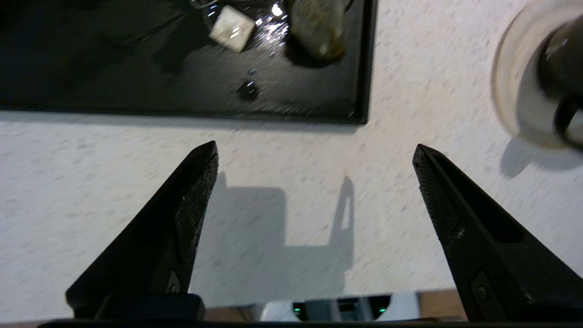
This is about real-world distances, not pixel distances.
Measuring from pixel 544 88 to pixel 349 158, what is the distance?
16.3cm

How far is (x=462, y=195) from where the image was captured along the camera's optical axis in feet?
0.29

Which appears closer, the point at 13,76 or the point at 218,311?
the point at 13,76

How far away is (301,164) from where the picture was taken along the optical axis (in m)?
0.22

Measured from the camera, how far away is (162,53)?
0.19 meters

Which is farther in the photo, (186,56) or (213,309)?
(213,309)

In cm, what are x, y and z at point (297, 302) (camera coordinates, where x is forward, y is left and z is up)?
(24.8, -0.4, -11.3)

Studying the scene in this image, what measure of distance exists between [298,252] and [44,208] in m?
0.19

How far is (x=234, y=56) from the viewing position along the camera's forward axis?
0.646 feet

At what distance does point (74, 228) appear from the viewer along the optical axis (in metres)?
0.21

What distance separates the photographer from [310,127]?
0.22 metres

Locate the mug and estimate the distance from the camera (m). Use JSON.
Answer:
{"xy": [562, 68], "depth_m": 0.195}

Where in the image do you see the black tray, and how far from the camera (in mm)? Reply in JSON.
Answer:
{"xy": [136, 86], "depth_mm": 193}

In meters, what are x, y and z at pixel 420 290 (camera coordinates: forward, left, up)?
(0.260, -0.113, -0.108)

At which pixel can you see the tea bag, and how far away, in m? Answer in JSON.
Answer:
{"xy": [316, 27], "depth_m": 0.185}

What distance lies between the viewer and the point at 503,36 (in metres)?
0.22

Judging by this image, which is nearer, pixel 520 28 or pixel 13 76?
pixel 13 76

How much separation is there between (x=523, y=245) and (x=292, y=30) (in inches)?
6.84

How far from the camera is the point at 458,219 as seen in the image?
8.6 centimetres

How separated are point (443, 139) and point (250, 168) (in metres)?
0.15
